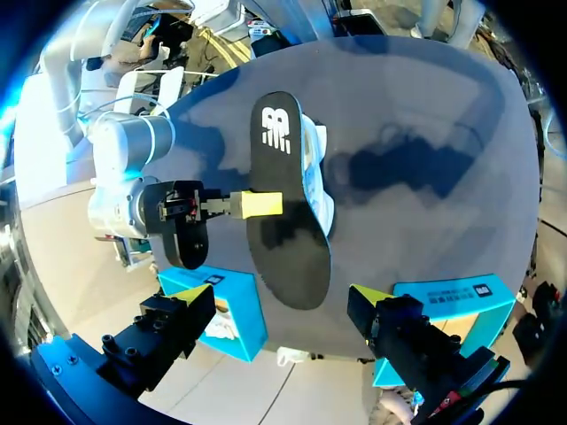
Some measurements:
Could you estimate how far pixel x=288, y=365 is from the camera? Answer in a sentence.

From where the picture was taken, pixel x=288, y=365 is about 1.411 m away.

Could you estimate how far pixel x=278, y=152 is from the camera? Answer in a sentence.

From where the picture was taken, pixel x=278, y=152 is about 0.187 m away.

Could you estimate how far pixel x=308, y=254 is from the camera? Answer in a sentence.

From where the picture was taken, pixel x=308, y=254 is about 0.195 m away.

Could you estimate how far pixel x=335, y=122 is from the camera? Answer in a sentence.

From where the picture was taken, pixel x=335, y=122 is about 0.367 m away.

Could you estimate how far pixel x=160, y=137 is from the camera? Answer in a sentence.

From where the picture was taken, pixel x=160, y=137 is about 0.280 m away.

